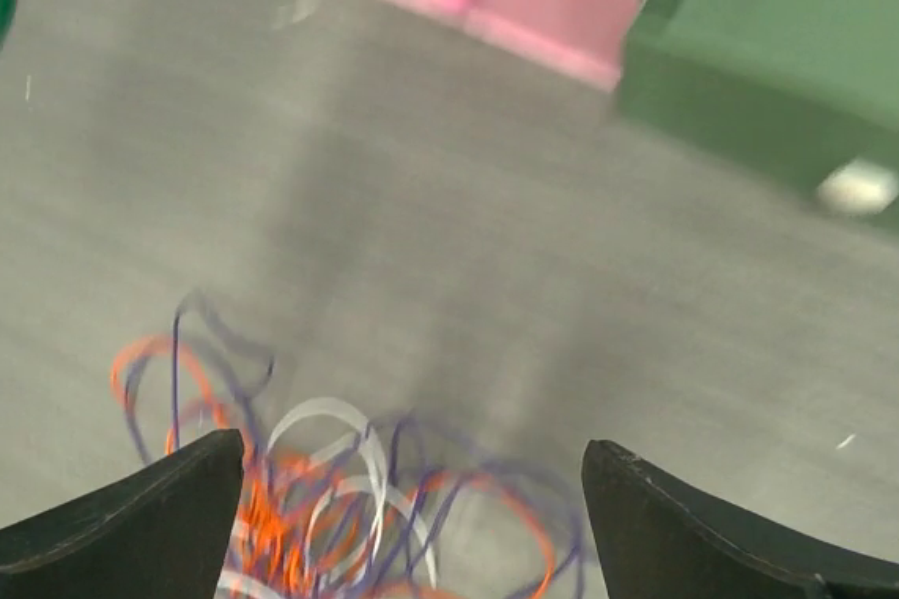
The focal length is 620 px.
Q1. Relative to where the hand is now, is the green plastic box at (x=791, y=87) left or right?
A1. right

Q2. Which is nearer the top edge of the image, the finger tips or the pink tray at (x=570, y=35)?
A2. the pink tray at (x=570, y=35)

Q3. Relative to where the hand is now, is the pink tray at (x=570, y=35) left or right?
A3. right

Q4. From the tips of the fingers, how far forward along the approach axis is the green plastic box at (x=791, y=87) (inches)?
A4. 4

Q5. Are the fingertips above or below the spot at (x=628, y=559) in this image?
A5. above

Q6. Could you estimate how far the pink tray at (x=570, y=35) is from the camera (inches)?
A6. 10

